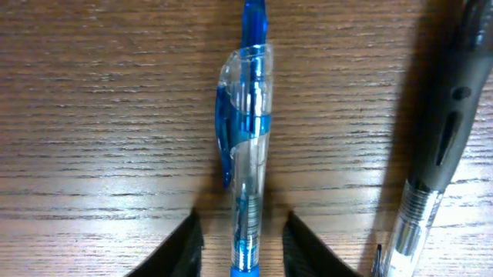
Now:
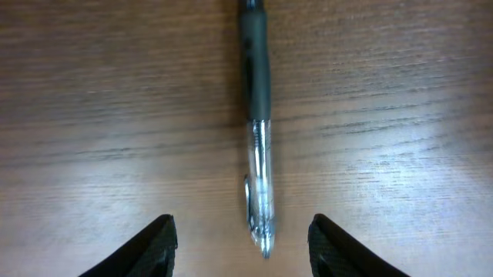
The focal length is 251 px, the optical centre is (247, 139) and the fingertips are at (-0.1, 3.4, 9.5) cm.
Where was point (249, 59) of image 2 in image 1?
[455, 114]
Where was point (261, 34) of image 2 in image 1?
[480, 82]
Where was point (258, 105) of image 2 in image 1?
[442, 173]
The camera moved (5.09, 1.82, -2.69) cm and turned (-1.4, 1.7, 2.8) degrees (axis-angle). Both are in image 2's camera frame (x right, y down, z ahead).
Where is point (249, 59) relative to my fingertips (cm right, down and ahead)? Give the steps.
Match in image 1: (455, 114)
Lens distortion: small
With the camera's turn undone = (455, 114) rotated by (1.4, -1.7, -2.8) degrees = (442, 99)
Disparity in x = 442 − 249 = 193 px
Pixels from centre = 442 − 247 = 195 px
Depth = (focal length × move right − pixels from centre × move ahead) / disparity = (251 × 5.09 − 195 × (-2.69)) / 193 = (1277.59 − (-524.55)) / 193 = 1802.14 / 193 = 9.3 cm
Right of the camera = (x − centre x) × depth / focal length = (249 − 247) × 9.3 / 251 = 0.1 cm
Down from the camera = (y − centre y) × depth / focal length = (59 − 139) × 9.3 / 251 = -3.0 cm
Offset = (right, down, depth) − fingertips = (0.1, -3.0, 9.3) − (-0.1, 3.4, 9.5) = (0.2, -6.4, -0.2) cm
If I closed now, would that point be between the fingertips? no
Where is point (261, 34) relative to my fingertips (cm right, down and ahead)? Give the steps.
Match in image 1: (480, 82)
Lens distortion: small
With the camera's turn undone = (480, 82) rotated by (1.4, -1.7, -2.8) degrees = (465, 66)
Disparity in x = 465 − 261 = 204 px
Pixels from centre = 465 − 247 = 218 px
Depth = (focal length × move right − pixels from centre × move ahead) / disparity = (251 × 5.09 − 218 × (-2.69)) / 204 = (1277.59 − (-586.42)) / 204 = 1864.01 / 204 = 9.1 cm
Right of the camera = (x − centre x) × depth / focal length = (261 − 247) × 9.1 / 251 = 0.5 cm
Down from the camera = (y − centre y) × depth / focal length = (34 − 139) × 9.1 / 251 = -3.8 cm
Offset = (right, down, depth) − fingertips = (0.5, -3.8, 9.1) − (-0.1, 3.4, 9.5) = (0.6, -7.2, -0.4) cm
If I closed now, would that point be between the fingertips? no
